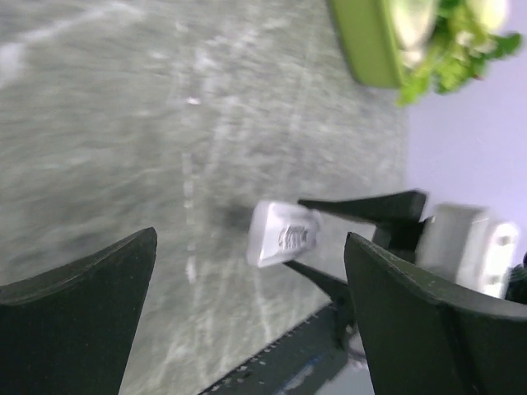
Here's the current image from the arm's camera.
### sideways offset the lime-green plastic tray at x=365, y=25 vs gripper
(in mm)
That's 129 mm right.

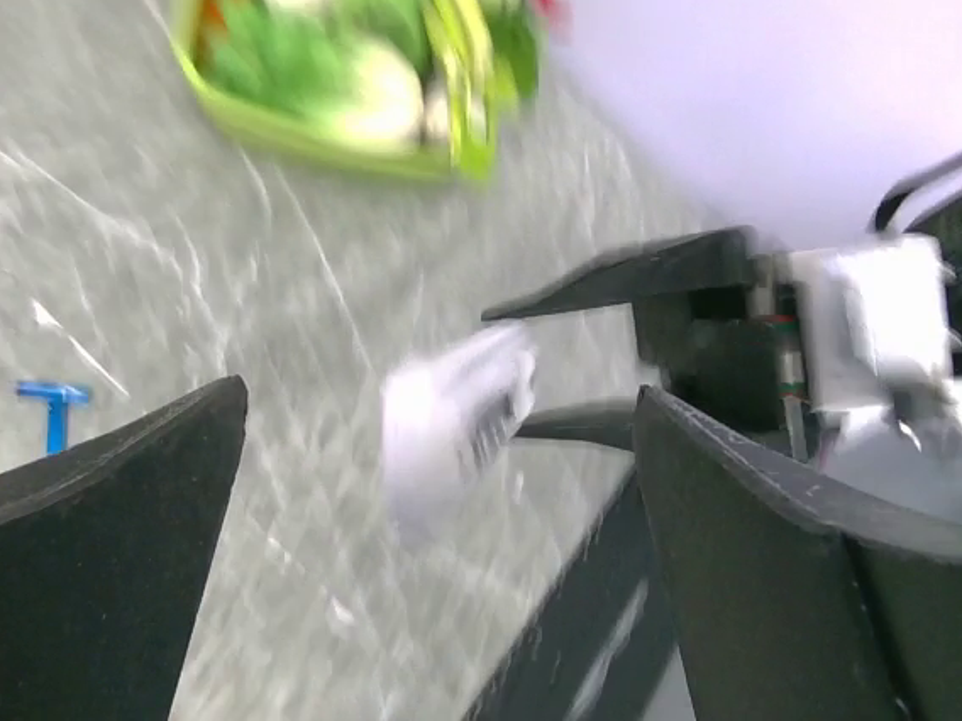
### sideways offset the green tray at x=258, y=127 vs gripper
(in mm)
That's 162 mm left.

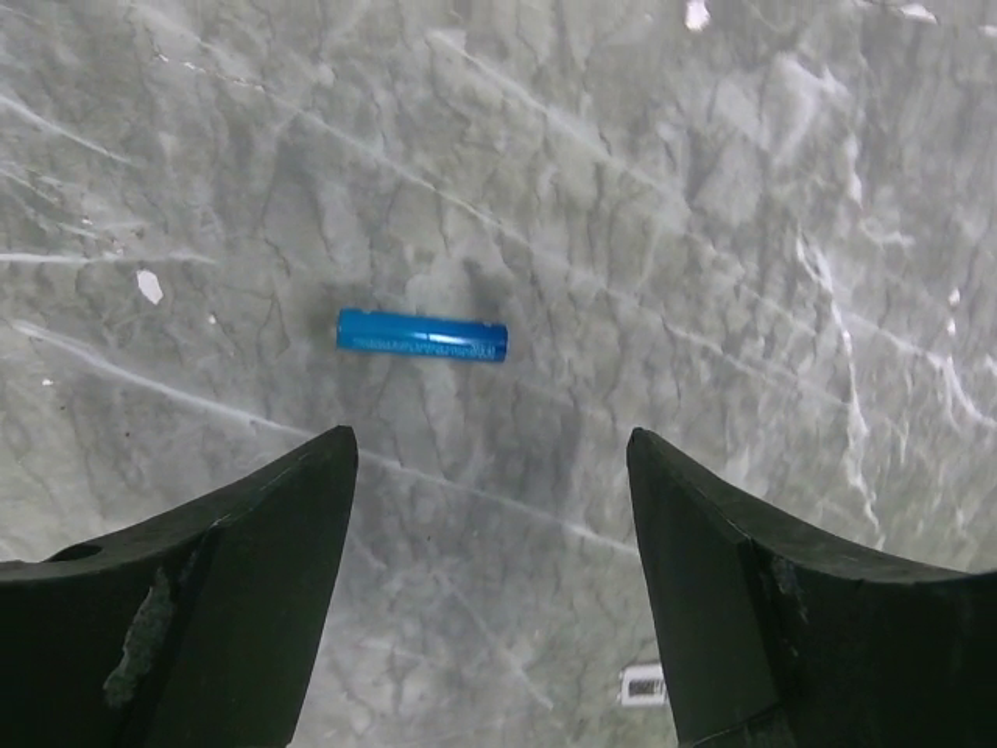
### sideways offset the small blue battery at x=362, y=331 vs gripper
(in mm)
That's 31 mm left.

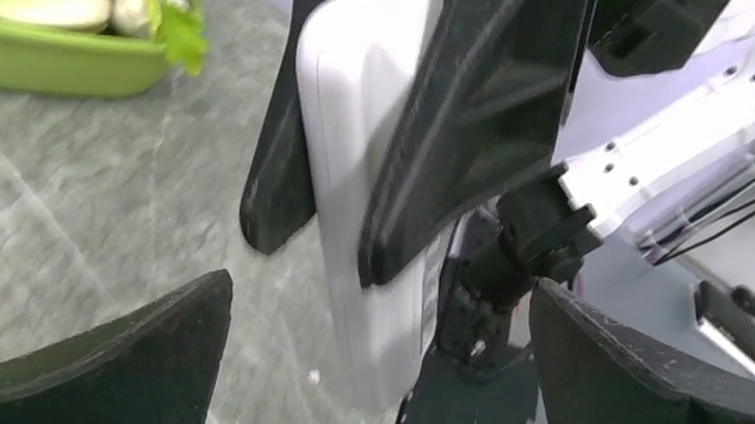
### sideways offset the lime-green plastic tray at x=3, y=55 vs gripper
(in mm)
That's 276 mm left.

